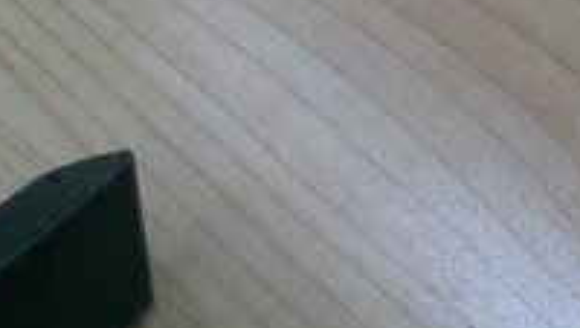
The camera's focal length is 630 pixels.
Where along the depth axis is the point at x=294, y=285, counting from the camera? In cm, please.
I'd say 9.8 cm.
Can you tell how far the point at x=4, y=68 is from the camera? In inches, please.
The depth is 4.9 in.
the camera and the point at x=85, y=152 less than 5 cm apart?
No
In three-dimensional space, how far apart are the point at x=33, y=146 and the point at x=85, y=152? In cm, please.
approx 0.9 cm
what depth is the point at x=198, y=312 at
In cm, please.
I'd say 9.9 cm.
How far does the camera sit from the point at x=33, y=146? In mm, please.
Looks like 116 mm.
